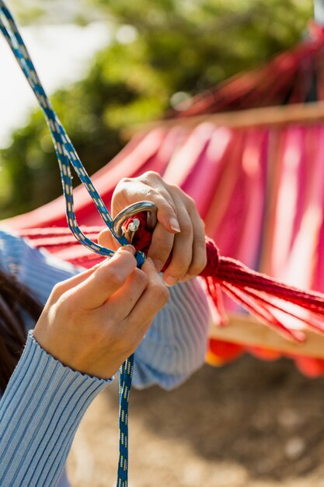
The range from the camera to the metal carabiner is 81.9 cm.
